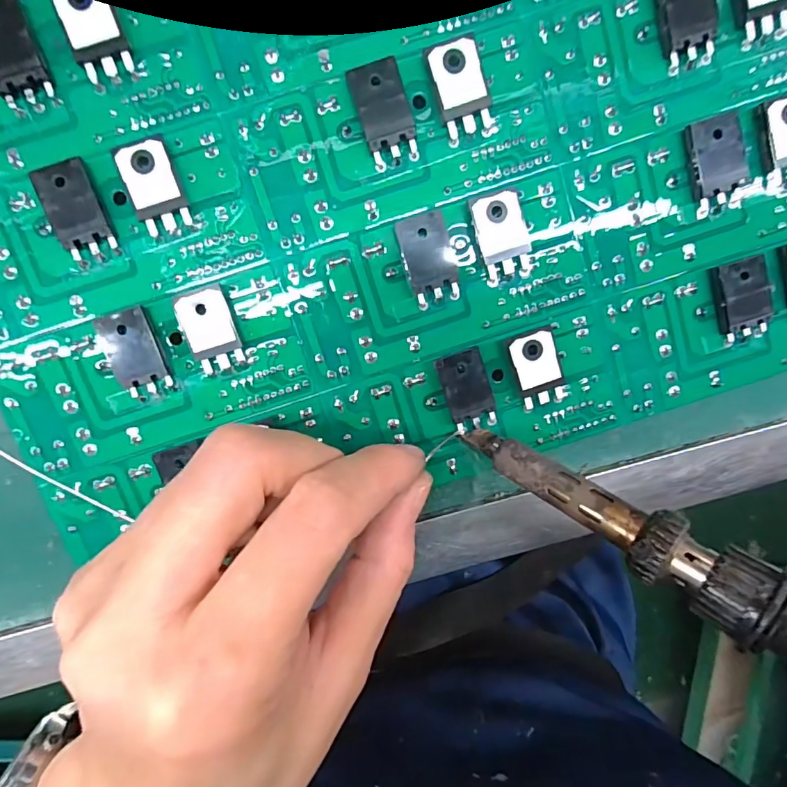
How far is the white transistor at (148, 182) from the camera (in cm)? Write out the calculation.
Edge pixels: (136, 143), (172, 234)
True span ≈ 2.9 cm
Apparent span = sqrt((172 - 136)^2 + (234 - 143)^2) = 98 px
Focal length ≈ 480 px
Depth = focal length * true span / apparent span = 480 * 2.9 / 98 = 14.2 cm
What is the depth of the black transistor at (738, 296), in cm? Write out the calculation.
Edge pixels: (738, 262), (751, 334)
True span ≈ 2.4 cm
Apparent span = sqrt((751 - 738)^2 + (334 - 262)^2) = 73 px
Depth = focal length * true span / apparent span = 480 * 2.4 / 73 = 15.8 cm
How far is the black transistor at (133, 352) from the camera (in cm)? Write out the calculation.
Edge pixels: (118, 312), (155, 395)
True span ≈ 2.8 cm
Apparent span = sqrt((155 - 118)^2 + (395 - 312)^2) = 91 px
Depth = focal length * true span / apparent span = 480 * 2.8 / 91 = 14.8 cm
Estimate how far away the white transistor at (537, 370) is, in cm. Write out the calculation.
Edge pixels: (527, 334), (547, 403)
True span ≈ 2.4 cm
Apparent span = sqrt((547 - 527)^2 + (403 - 334)^2) = 72 px
Depth = focal length * true span / apparent span = 480 * 2.4 / 72 = 16.0 cm
